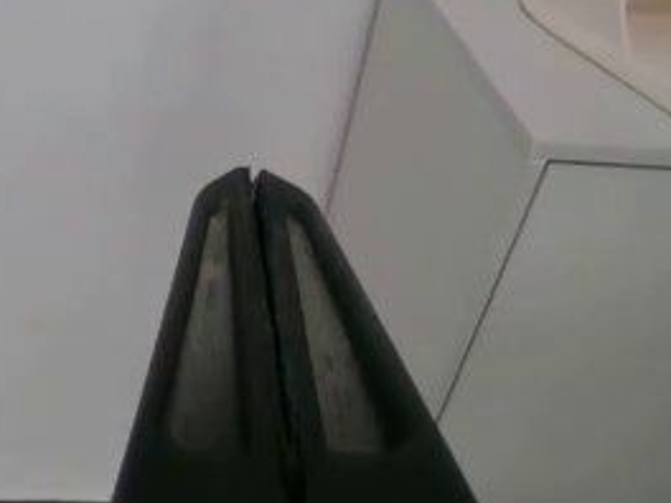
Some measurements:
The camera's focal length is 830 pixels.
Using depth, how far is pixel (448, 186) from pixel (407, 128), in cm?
Approximately 6.8 centimeters
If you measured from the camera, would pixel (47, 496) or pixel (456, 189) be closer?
Pixel (456, 189)
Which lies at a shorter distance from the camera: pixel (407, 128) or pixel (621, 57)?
Pixel (621, 57)
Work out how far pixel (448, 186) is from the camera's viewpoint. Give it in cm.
Approximately 41.8 centimeters
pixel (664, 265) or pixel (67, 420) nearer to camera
Pixel (664, 265)
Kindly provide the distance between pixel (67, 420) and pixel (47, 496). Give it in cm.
Approximately 10.7 centimeters
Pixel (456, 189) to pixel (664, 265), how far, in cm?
Approximately 9.7 centimeters
